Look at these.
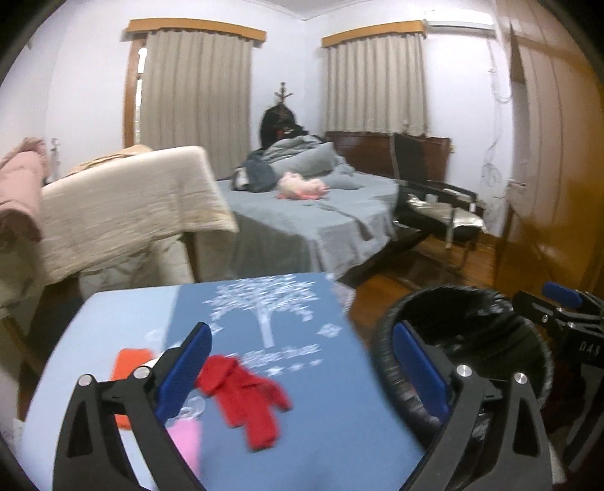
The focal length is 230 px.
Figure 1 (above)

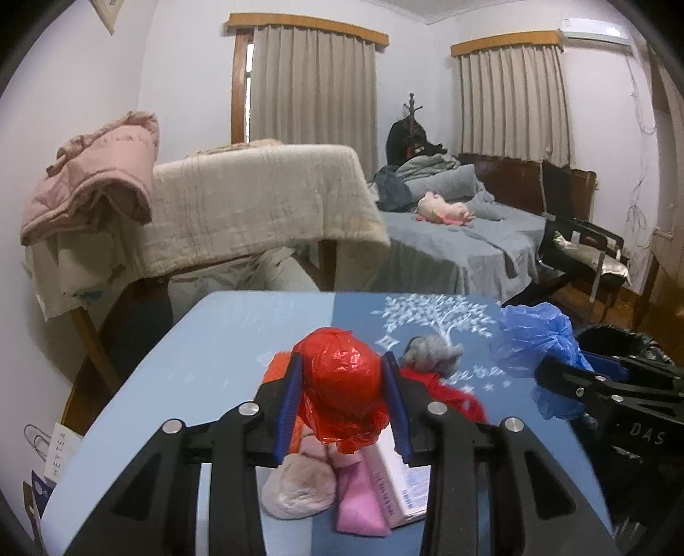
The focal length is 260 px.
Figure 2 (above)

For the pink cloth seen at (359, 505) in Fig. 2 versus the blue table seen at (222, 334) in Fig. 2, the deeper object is the blue table.
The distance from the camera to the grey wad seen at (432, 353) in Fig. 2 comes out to 0.9 feet.
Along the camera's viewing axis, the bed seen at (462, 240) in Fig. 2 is 3.2 feet out.
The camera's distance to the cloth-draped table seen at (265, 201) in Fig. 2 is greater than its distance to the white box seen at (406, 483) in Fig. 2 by 1.6 feet.
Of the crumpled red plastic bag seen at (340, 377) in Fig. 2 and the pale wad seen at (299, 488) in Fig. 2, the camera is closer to the crumpled red plastic bag.
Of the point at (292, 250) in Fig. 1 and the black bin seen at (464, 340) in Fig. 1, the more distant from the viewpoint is the point at (292, 250) in Fig. 1.
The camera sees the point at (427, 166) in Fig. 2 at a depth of 5.4 feet.
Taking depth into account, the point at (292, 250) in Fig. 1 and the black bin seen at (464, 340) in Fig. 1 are 2.3 feet apart.
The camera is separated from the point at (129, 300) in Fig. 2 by 4.4 feet.
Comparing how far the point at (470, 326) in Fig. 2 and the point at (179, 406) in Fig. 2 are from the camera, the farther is the point at (470, 326) in Fig. 2.
